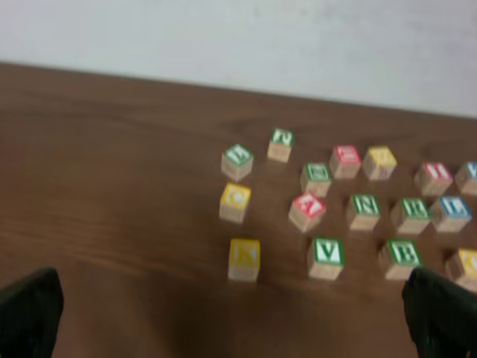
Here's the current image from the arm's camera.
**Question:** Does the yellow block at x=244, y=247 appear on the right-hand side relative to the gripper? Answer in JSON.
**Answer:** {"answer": true}

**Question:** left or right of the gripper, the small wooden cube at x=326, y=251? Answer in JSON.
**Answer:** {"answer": "right"}

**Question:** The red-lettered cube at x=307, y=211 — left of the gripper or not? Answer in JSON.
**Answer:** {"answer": false}

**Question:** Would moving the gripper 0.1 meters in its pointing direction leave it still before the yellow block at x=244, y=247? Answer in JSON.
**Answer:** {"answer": true}

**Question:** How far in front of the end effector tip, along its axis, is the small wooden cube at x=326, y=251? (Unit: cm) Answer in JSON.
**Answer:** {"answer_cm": 21.4}

